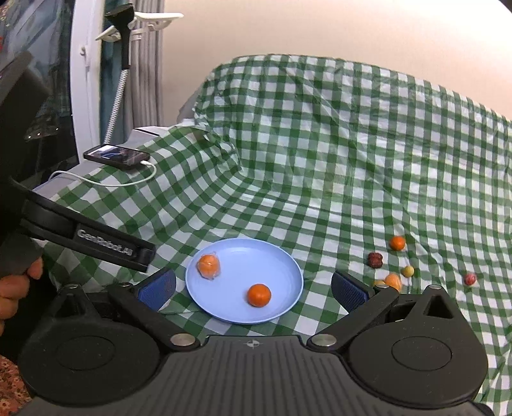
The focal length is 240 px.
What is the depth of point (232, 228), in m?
0.539
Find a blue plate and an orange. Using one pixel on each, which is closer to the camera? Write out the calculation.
Blue plate: pixel (249, 262), depth: about 44.4 cm
Orange: pixel (258, 293), depth: about 35.1 cm
Compare the depths: 35.1 < 44.4
Answer: orange
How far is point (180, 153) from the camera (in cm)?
55.6
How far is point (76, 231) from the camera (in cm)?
10.2
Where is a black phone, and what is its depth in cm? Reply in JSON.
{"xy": [118, 156], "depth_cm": 43.0}
